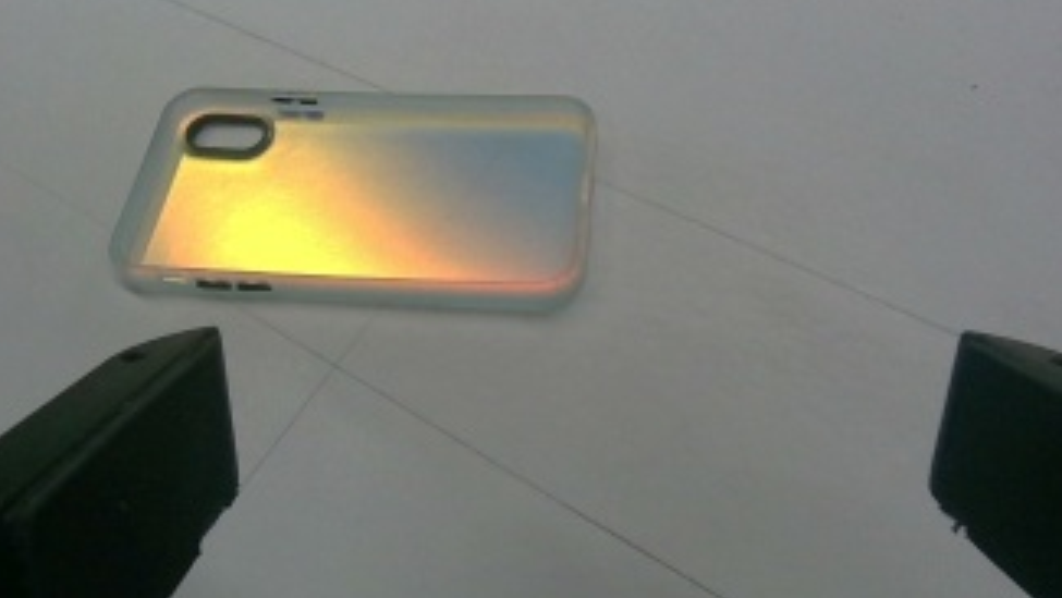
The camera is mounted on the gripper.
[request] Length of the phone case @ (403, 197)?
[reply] approximately 15.5 cm
